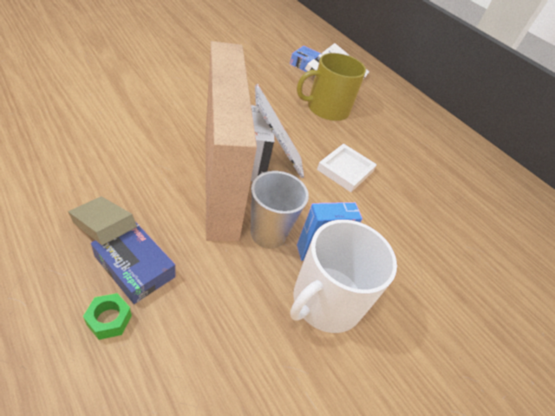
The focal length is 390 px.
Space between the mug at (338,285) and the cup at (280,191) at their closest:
0.04 metres
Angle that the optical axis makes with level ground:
47 deg
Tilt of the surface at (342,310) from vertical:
1 deg
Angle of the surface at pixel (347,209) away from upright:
90 deg
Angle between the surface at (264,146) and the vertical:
0 deg
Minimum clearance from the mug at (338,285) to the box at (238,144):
0.09 metres
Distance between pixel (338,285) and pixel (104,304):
0.24 metres
